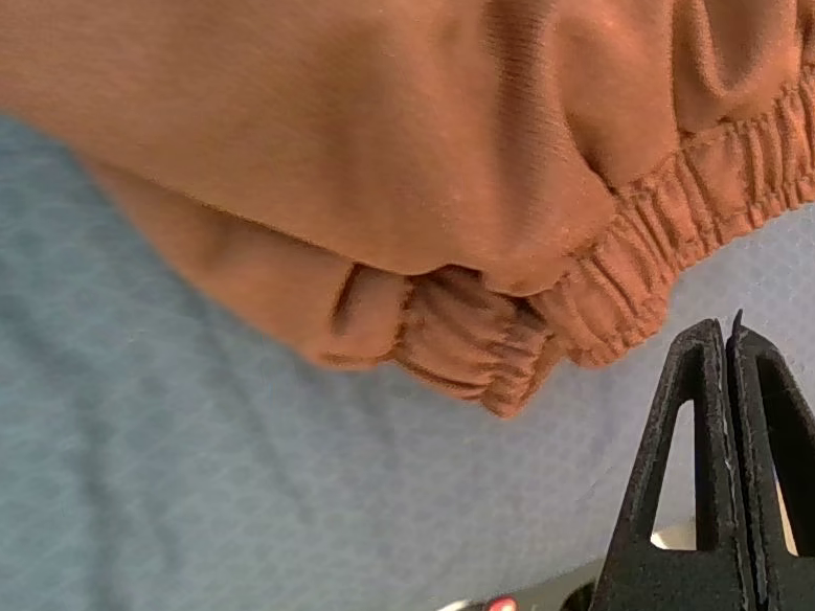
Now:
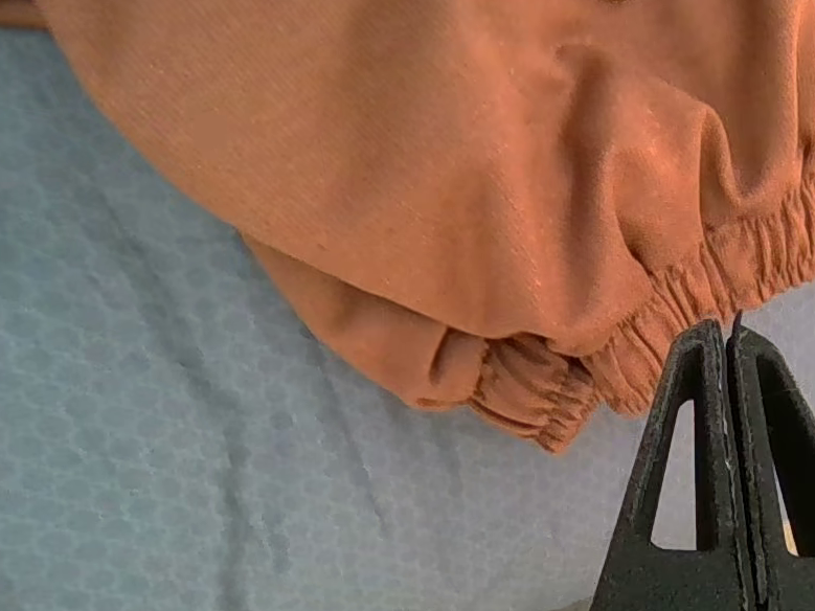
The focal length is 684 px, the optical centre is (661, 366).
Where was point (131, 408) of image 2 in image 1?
out of view
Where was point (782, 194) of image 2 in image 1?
[776, 88]
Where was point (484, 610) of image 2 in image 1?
[441, 596]
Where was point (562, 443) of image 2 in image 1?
[511, 404]
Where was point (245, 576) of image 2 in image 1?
[126, 579]
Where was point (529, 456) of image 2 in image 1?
[480, 421]
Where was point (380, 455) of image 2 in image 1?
[290, 426]
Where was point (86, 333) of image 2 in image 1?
out of view
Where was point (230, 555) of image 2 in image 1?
[102, 554]
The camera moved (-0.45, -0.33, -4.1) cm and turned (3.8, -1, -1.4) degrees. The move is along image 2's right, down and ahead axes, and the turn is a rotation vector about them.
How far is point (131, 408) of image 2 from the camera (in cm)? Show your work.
Match in image 1: out of view, so can't triangulate
Depth by eye ≈ 18.4 cm
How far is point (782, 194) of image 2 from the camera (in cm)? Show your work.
Match in image 1: (776, 88)
Lens distortion: small
With the camera's turn undone = (776, 88) rotated by (-3.8, 1, 1.4) degrees = (791, 142)
Shift in y = 142 − 194 = -52 px
Pixels from centre = 142 − 366 = -224 px
Depth = (focal length × move down − pixels from centre × move ahead) ÷ shift = (684 × (-0.33) − (-224) × (-4.1)) ÷ (-52) = (-225.72 − 918.4) ÷ (-52) = -1144.12 ÷ (-52) = 22.0 cm
